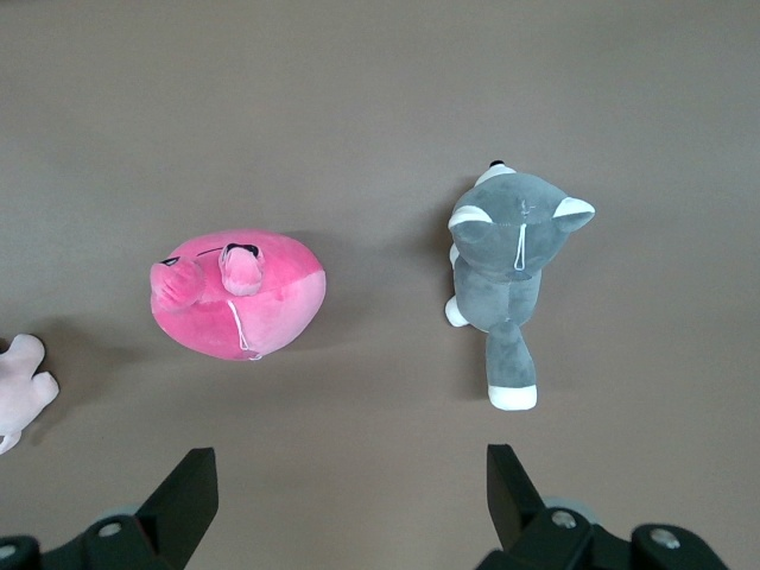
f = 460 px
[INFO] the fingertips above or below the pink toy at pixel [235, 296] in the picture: below
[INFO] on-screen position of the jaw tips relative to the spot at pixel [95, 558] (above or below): above
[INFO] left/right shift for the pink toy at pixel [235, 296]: left by 12.8 cm
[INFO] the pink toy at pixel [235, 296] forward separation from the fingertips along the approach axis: 28.2 cm
